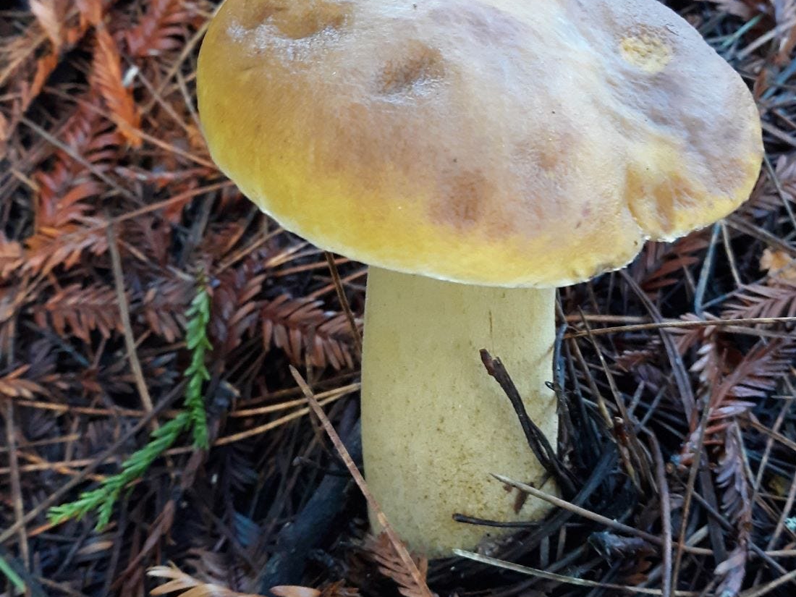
From the look of it, the mushroom stem at (451, 404) is 0.196 metres from the camera.
The estimated width of the mushroom stem at (451, 404) is 0.039 metres.
distance from the mushroom stem at (451, 404) to the green conifer sprig at (161, 435) is roughly 0.073 metres
